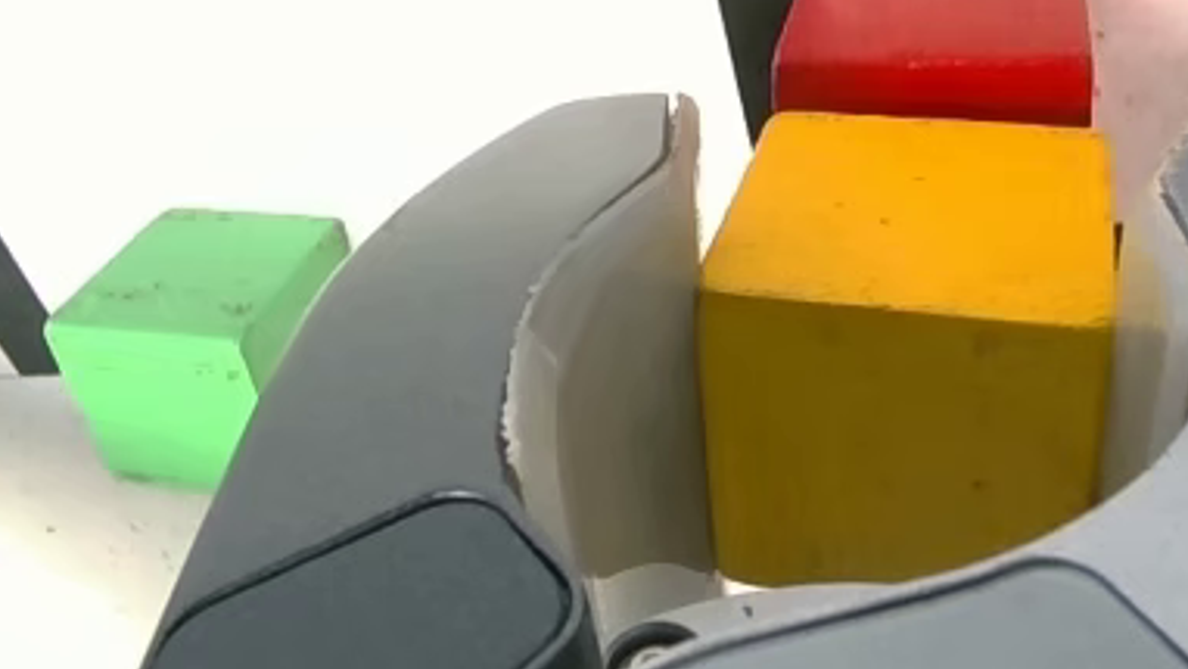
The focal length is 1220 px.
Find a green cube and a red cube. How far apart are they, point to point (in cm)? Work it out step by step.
Green cube: at (169, 343), depth ~ 21.0 cm
Red cube: at (903, 32), depth ~ 15.8 cm
Gap in the image plane ~ 12.7 cm
Depth gap = 21.0 - 15.8 = 5.2 cm
Total distance = sqrt(gap in the image plane**2 + depth gap**2) = sqrt(12.7**2 + 5.2**2) = 13.7 cm
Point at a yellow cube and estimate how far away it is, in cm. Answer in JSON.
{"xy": [909, 269], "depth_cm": 11.6}
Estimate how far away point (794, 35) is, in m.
0.160
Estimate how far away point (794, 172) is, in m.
0.132
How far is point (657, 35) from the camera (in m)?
0.202
